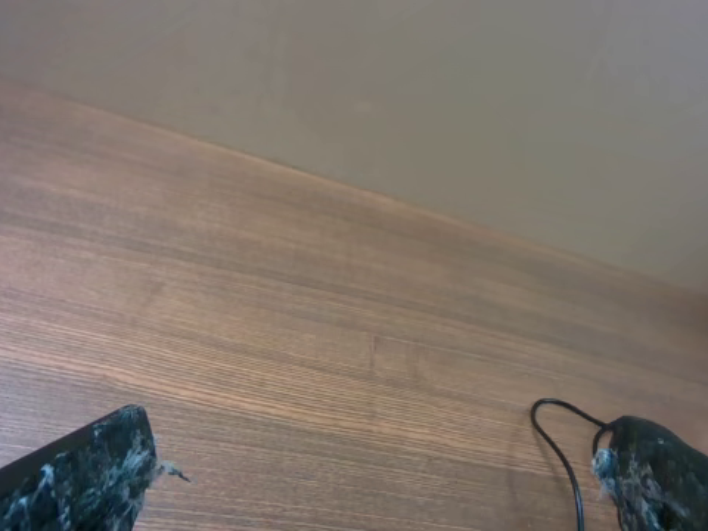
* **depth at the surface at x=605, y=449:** 35 cm
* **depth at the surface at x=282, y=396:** 30 cm
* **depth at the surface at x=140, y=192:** 44 cm
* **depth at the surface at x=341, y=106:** 57 cm
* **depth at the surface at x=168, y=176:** 49 cm
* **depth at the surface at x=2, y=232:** 35 cm
